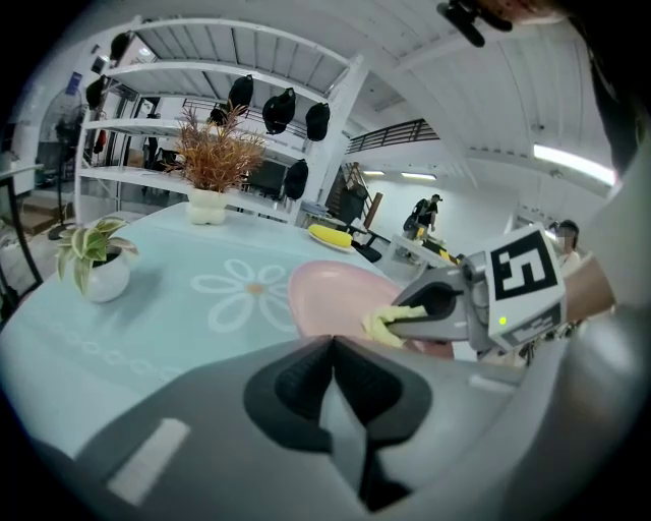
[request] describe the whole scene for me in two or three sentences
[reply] a table covered with a pale blue cloth with a white flower design holds a pink plate, a leafy plant in a white pot and a pot of reddish-brown dried-looking stems. a gripper with a black and white marker on it holds a pale yellow cloth at the plate, while another gripper points in from the bottom. behind them is a big white room with metal shelving, dark items hanging from the shelves and people in the background.
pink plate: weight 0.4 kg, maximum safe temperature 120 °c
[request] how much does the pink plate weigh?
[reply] 0.4 kg
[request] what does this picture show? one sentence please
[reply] a gripper's view of a table with a light blue cloth, two potted plants and a pink plate, where another gripper is holding a pale yellow cloth against the plate.
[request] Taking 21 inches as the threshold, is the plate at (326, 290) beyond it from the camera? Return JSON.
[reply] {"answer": false}
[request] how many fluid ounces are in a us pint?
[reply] 16 us fluid ounces
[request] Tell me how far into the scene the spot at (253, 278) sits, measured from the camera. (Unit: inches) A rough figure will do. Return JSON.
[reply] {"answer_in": 8}
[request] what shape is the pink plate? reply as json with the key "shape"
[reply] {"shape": "round"}
